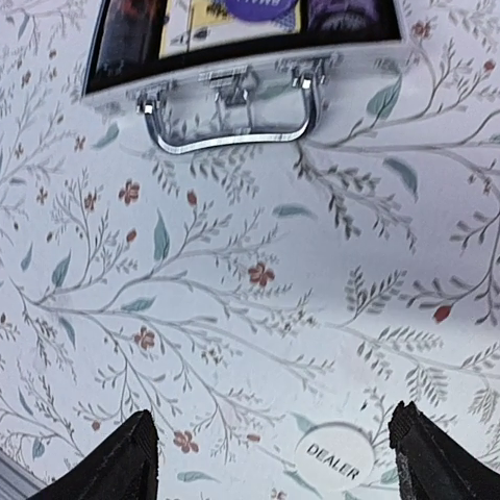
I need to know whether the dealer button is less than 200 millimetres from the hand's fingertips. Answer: yep
